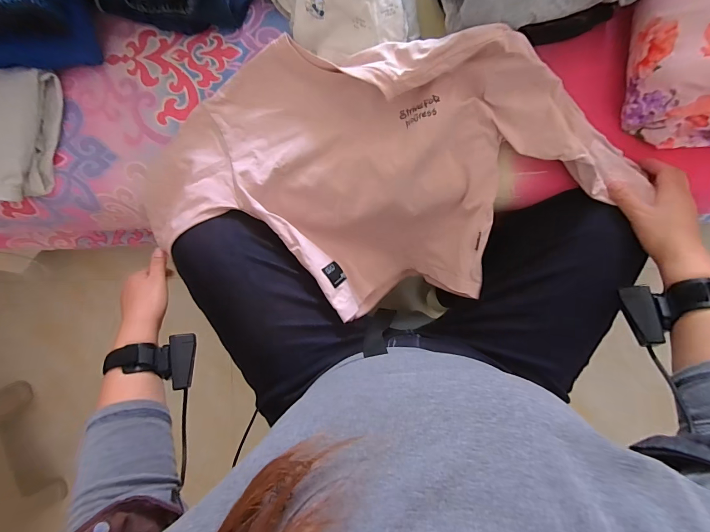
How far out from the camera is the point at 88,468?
31.8 cm

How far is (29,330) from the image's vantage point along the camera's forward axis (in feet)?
3.133

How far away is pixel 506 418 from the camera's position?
0.229 metres

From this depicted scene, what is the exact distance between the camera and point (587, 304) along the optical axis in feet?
1.507

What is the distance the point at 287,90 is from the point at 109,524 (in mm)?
496

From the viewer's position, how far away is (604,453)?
0.211 m

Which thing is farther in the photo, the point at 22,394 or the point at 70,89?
the point at 22,394

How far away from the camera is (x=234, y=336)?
48.4 cm

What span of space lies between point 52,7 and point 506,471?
0.671 m

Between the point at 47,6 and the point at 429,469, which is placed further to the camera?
the point at 47,6

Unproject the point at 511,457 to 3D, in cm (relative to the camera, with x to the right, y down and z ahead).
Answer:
(9.7, 11.9, 21.1)

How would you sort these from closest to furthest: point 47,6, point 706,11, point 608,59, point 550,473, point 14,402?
point 550,473 → point 706,11 → point 47,6 → point 608,59 → point 14,402

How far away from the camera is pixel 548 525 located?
17.9cm

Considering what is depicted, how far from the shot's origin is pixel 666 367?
1.237ft

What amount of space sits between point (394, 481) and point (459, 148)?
0.422 metres

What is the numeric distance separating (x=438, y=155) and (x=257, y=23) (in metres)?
0.321

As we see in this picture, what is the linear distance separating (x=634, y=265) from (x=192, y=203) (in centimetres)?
59.5

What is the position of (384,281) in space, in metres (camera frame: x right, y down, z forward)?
(0.053, 0.027, 0.611)

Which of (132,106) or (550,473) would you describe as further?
(132,106)

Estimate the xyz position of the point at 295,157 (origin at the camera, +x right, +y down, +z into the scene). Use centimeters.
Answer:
(-8.5, -15.3, 47.4)

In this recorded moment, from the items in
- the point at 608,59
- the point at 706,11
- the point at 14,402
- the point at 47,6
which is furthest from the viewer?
the point at 14,402

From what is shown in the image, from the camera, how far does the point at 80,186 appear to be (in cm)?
49.6

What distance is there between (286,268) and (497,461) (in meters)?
0.340
